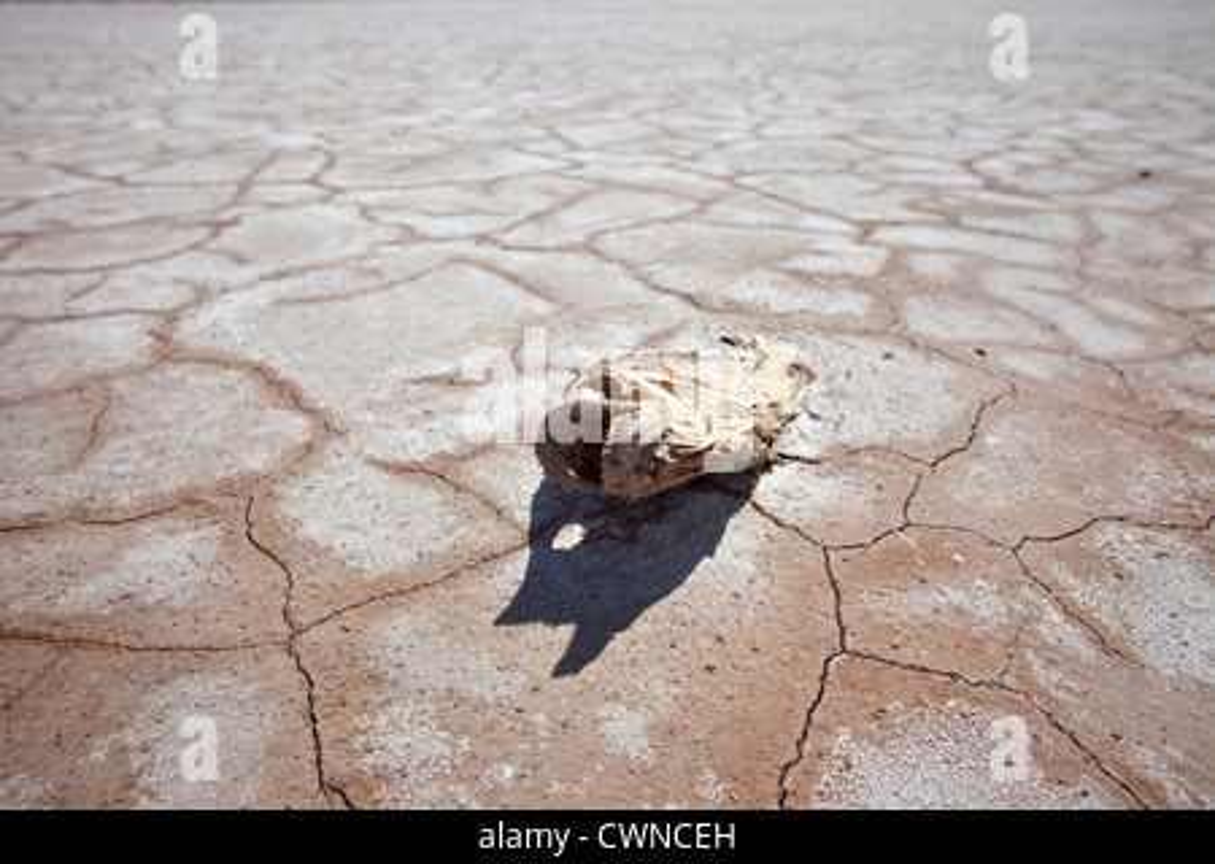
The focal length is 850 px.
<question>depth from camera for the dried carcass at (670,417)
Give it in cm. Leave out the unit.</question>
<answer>41.6</answer>
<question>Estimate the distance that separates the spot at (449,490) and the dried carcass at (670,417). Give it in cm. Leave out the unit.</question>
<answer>13.1</answer>
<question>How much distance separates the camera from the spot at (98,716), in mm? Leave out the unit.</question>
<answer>347</answer>
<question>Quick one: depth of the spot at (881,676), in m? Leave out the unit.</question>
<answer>0.367</answer>
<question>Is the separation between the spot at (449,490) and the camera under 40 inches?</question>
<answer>Yes.</answer>
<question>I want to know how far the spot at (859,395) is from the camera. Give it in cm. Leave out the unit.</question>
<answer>54.1</answer>
